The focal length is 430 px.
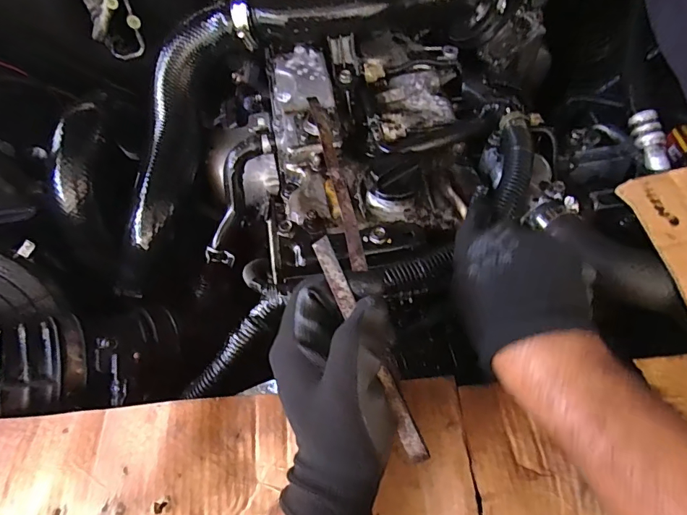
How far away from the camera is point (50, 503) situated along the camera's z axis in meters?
0.305

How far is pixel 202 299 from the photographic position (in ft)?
1.781

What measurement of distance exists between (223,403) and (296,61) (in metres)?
0.394

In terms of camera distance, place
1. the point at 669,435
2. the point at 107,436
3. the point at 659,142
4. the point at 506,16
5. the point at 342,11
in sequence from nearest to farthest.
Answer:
the point at 669,435
the point at 107,436
the point at 659,142
the point at 342,11
the point at 506,16

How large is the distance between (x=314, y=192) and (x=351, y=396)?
0.883 feet

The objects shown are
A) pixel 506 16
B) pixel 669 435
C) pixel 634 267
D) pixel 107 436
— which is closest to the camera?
pixel 669 435

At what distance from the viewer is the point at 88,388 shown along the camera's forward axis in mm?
375

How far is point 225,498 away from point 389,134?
382mm

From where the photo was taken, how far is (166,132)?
0.520 metres

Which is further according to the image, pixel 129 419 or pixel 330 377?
pixel 129 419

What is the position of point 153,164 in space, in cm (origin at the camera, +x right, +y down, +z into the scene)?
(-22.2, -10.9, 50.8)

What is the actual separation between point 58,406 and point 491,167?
1.568ft

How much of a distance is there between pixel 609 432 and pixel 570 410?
20mm

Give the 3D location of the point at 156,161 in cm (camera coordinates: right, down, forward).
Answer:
(-22.0, -11.3, 51.1)

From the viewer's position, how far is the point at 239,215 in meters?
0.512

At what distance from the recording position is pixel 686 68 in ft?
1.309

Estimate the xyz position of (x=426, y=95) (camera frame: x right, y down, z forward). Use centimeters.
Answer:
(10.1, -19.7, 53.0)

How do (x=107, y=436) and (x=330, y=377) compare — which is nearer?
(x=330, y=377)

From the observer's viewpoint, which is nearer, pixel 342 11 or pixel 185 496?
pixel 185 496

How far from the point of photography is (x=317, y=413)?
0.234 m

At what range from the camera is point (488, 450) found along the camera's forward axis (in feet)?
0.994

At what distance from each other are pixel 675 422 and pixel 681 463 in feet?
0.069

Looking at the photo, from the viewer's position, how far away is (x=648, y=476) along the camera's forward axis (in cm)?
22.1
